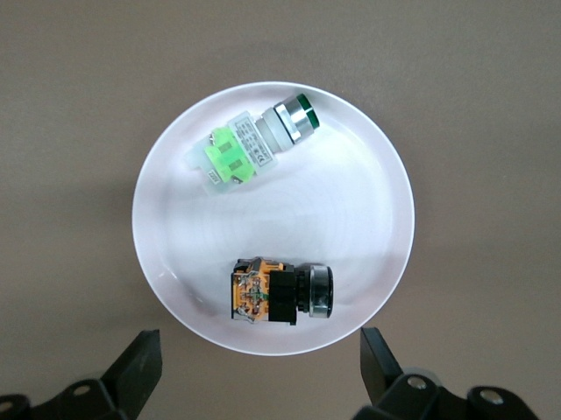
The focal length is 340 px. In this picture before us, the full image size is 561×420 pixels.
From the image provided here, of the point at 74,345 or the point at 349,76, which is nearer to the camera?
the point at 349,76

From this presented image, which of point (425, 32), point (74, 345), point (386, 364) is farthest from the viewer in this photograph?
point (74, 345)

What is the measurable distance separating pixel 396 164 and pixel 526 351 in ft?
0.626

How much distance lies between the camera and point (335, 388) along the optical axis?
269mm

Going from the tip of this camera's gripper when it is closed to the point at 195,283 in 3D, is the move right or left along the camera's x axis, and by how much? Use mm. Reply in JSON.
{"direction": "left", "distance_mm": 52}

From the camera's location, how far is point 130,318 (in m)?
0.254

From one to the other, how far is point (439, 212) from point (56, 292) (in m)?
0.286

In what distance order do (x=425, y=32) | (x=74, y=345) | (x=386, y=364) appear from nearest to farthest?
(x=386, y=364), (x=425, y=32), (x=74, y=345)

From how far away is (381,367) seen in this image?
4.52 inches

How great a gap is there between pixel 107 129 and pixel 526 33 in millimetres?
282

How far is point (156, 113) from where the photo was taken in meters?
0.225

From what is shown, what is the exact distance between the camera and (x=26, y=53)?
0.710 feet

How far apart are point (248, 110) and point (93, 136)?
0.354ft

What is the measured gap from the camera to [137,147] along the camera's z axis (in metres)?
0.229

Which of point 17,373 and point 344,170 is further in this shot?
point 17,373

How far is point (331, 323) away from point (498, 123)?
7.11 inches

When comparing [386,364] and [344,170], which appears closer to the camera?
[386,364]

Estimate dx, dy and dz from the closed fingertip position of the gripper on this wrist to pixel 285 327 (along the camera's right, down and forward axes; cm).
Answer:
(1.3, 2.6, 8.4)

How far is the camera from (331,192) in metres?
0.236

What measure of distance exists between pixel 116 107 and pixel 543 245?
318mm

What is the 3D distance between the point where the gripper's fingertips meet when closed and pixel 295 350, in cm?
8.9

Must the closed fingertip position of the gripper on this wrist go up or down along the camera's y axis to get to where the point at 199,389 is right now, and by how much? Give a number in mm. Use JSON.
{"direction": "down", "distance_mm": 82}

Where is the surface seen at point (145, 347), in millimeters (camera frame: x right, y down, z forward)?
(-54, 54, 133)

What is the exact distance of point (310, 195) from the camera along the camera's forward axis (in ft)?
0.775

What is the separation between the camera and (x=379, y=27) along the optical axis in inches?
8.51

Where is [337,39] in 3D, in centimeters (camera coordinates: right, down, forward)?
(3.6, -11.1, 21.7)

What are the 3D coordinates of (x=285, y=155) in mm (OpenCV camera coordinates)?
(2, -38, 230)
